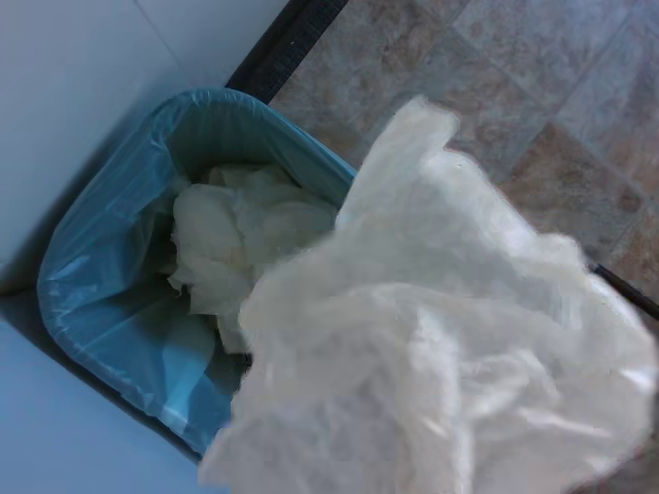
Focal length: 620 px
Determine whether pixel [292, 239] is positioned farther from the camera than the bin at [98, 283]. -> yes
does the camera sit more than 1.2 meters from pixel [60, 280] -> no
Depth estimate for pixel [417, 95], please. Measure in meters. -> Pixel [417, 95] sits about 0.885 meters away.
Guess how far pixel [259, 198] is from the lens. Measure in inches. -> I'd estimate 25.9 inches.
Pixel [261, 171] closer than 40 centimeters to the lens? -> no
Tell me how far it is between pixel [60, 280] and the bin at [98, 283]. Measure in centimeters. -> 4.9 centimeters
